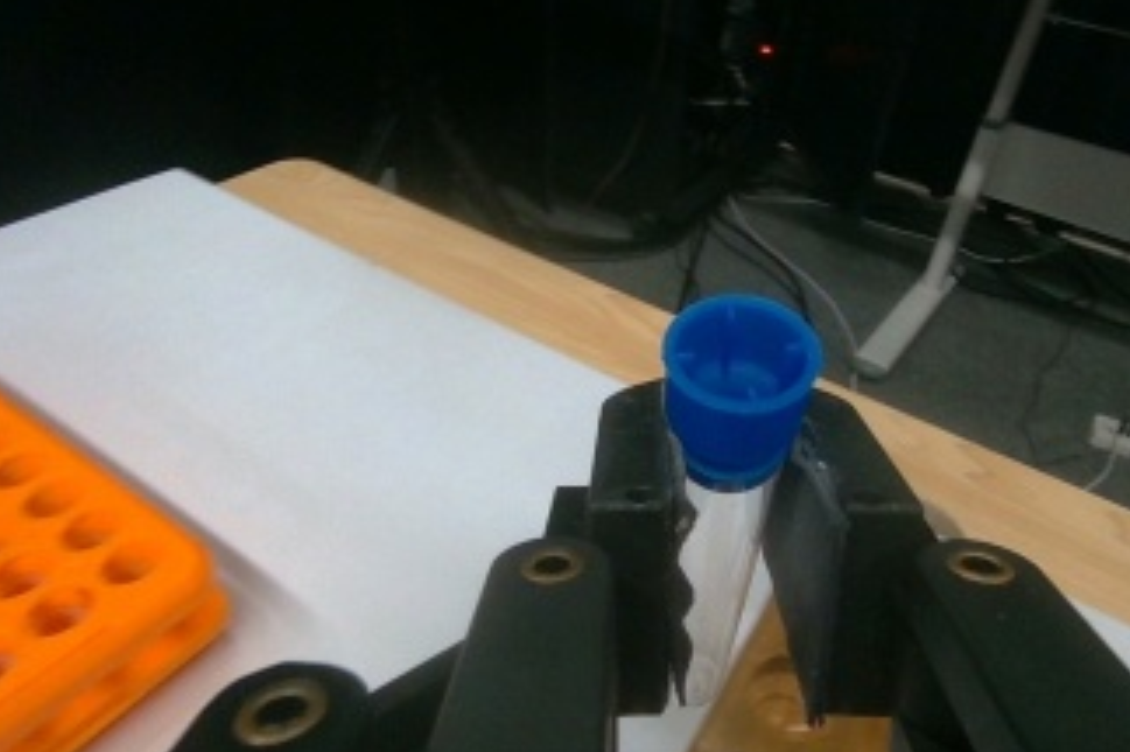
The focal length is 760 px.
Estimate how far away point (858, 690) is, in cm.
7.7
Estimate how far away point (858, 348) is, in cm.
153.2
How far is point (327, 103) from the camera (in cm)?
145.1
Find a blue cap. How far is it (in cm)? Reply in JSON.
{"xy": [743, 351], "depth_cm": 7.2}
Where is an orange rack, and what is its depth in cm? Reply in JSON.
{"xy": [61, 592], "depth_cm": 23.4}
